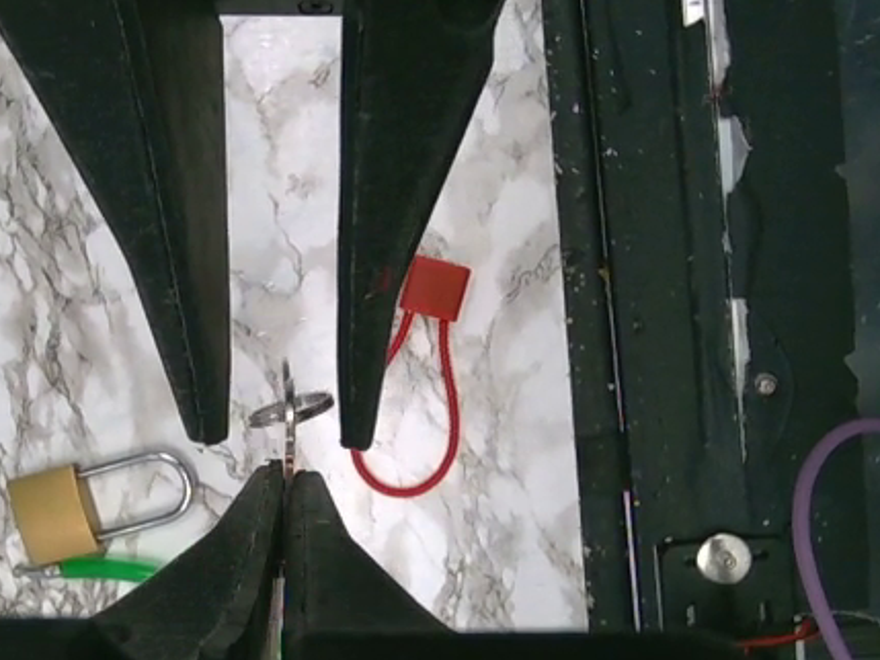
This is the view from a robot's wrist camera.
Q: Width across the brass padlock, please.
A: roughly 46 millimetres
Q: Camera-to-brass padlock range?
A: roughly 491 millimetres
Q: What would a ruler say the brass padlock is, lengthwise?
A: roughly 115 millimetres
